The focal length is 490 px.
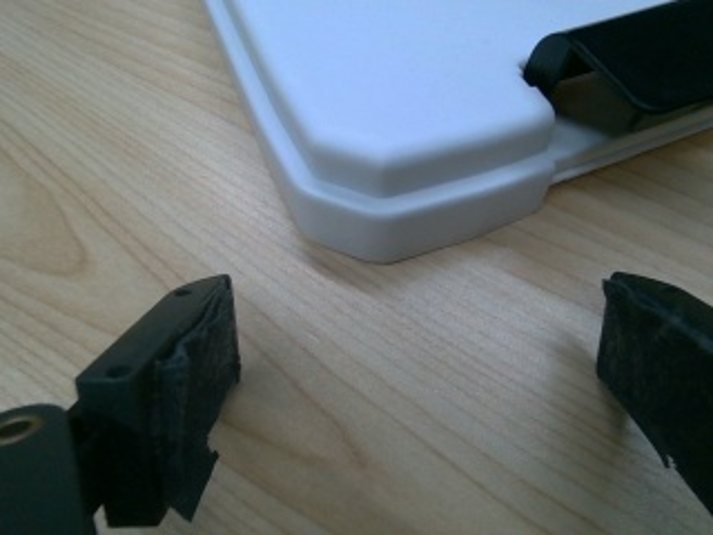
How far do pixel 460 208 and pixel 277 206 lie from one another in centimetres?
4.7

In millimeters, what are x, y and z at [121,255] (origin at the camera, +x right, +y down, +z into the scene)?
(-57, -3, 120)

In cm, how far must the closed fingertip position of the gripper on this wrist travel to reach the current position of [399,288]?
0.4

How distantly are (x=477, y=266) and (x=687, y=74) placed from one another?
0.184 ft

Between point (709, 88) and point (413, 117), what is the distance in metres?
0.055

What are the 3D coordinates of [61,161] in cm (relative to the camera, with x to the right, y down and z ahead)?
(-8.0, -2.9, 13.5)

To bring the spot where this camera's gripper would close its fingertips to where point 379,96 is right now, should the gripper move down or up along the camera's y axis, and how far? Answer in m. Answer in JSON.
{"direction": "up", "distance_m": 0.043}

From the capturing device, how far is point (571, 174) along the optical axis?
0.117 m

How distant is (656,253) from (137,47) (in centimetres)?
16.4

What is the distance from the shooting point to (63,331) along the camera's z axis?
0.110 m

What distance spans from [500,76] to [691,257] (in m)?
0.065

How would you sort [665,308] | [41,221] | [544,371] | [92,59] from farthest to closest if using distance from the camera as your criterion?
1. [92,59]
2. [41,221]
3. [544,371]
4. [665,308]

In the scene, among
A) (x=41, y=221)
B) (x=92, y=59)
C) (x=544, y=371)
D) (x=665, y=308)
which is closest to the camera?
(x=665, y=308)

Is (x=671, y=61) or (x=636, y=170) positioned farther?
(x=636, y=170)

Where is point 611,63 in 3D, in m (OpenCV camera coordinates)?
(0.049, -0.039, 0.090)

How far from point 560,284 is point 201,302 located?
0.081 metres

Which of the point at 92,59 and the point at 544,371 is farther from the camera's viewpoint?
the point at 92,59

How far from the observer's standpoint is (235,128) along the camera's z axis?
13.9 centimetres

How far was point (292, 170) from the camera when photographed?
0.350ft

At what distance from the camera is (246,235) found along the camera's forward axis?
0.121 metres

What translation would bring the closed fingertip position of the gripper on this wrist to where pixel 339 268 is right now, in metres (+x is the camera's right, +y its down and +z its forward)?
(-0.018, -0.006, 0.004)

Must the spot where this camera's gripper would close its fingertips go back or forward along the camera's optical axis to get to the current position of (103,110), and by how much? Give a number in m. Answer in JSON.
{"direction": "forward", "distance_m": 0.032}

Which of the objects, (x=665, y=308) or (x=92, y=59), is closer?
(x=665, y=308)

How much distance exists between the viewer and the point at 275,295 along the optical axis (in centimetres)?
11.3

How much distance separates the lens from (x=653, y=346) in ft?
0.237

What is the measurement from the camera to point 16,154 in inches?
5.36

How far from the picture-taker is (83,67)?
153 millimetres
